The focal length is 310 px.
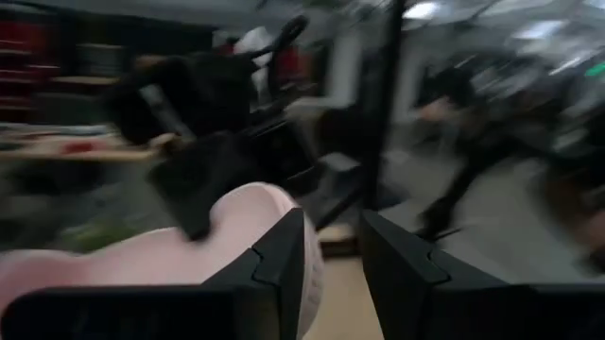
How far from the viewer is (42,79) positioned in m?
3.845

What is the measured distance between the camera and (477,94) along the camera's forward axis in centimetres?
409.2

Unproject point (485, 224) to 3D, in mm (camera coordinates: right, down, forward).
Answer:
(1961, 558, 3292)

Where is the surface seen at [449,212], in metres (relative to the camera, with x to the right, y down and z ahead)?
(0.454, 0.126, 0.955)

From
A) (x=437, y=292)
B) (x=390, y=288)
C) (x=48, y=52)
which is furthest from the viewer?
(x=48, y=52)

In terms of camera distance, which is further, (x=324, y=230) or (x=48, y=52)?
(x=48, y=52)

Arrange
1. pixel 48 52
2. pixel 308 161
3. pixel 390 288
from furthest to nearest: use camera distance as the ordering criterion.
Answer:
pixel 48 52, pixel 308 161, pixel 390 288

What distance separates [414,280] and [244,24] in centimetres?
525.9

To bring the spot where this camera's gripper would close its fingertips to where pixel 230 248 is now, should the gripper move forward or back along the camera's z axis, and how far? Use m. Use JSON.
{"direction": "forward", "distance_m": 0.038}

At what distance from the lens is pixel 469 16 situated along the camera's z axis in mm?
4076

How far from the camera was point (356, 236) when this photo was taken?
0.930 metres

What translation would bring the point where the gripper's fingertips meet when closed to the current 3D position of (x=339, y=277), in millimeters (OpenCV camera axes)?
(83, 257, 699)

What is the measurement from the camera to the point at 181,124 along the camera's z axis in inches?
8.37

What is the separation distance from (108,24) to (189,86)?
512.9 centimetres

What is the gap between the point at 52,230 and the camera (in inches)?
87.62

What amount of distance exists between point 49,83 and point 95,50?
0.725 metres

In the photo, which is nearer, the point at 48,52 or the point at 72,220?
the point at 72,220

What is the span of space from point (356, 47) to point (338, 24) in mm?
438

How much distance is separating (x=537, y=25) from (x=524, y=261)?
9.881 feet

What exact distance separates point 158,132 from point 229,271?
174mm

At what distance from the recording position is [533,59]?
3.769 metres

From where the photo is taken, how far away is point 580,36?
358.4cm

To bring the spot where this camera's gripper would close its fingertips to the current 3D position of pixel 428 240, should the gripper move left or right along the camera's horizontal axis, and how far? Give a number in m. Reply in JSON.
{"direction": "right", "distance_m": 0.386}

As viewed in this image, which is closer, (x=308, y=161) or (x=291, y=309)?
(x=291, y=309)

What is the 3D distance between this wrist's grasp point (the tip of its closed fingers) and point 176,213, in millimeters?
96

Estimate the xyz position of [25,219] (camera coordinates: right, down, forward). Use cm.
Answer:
(-202.1, 33.9, 219.0)

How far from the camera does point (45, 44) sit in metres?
3.874
